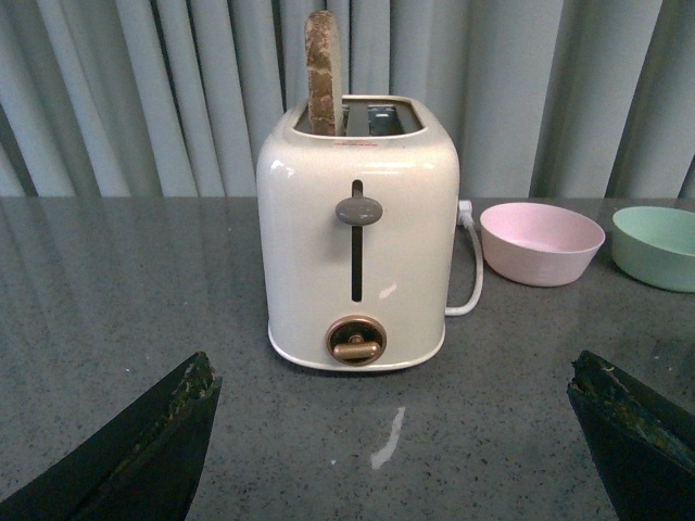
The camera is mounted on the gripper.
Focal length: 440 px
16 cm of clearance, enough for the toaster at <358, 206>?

Yes.

